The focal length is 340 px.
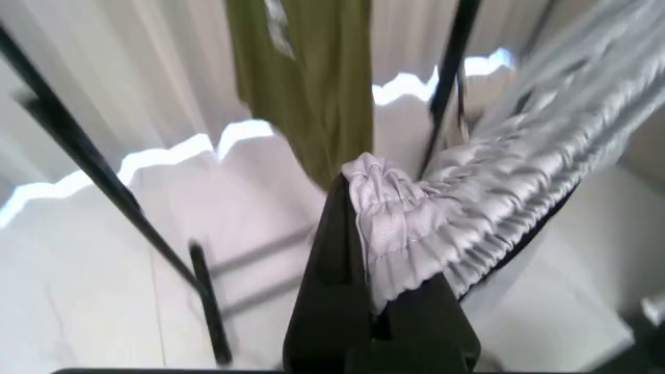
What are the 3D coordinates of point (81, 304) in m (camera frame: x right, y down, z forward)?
(-0.742, 0.355, 1.000)

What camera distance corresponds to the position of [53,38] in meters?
0.955

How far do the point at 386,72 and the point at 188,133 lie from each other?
89.5 cm

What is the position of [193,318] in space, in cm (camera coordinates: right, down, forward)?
(-39.2, 38.2, 97.0)

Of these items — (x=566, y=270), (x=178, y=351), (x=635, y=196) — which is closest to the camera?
(x=178, y=351)

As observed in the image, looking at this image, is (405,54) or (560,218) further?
(405,54)

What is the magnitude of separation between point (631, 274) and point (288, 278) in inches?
42.31

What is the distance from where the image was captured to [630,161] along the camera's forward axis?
1297 millimetres

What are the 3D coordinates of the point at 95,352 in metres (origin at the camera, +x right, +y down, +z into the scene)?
(-0.642, 0.456, 0.915)

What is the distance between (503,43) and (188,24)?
1485mm

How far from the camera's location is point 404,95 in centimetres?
159.9

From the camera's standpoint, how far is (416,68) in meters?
1.584

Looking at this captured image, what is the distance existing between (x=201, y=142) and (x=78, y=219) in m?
0.512

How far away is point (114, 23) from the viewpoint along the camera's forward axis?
0.988 m

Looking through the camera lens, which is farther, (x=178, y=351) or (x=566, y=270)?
(x=566, y=270)

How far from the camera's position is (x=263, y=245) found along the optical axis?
1117mm

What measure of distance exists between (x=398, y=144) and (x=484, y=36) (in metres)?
0.735

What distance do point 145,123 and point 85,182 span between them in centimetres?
33.2

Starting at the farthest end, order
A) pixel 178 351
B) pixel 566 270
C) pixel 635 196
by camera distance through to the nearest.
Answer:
pixel 635 196 → pixel 566 270 → pixel 178 351

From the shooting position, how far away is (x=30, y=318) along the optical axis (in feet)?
3.205

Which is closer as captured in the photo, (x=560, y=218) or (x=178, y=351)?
(x=178, y=351)

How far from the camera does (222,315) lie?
0.975 metres

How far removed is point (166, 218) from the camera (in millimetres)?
1193
